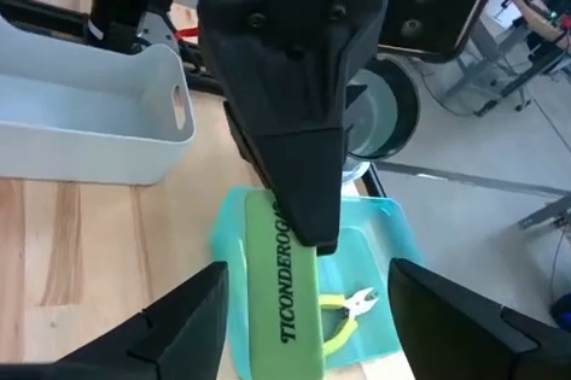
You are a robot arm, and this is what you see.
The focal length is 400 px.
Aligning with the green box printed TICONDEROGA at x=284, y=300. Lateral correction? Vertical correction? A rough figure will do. left: 1 centimetre and down: 1 centimetre
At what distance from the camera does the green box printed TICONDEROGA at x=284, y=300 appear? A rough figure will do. 11 centimetres
